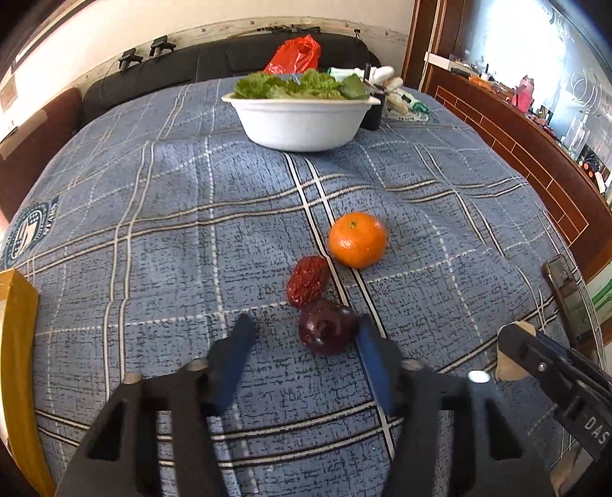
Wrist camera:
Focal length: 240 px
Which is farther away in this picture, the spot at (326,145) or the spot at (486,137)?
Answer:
spot at (486,137)
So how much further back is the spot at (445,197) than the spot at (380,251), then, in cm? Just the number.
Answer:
5.5
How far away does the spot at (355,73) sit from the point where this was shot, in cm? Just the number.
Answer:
19.0
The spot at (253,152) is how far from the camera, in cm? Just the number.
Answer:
18.6
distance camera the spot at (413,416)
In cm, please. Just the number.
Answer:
4.9
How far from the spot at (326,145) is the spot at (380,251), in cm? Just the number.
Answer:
11.3
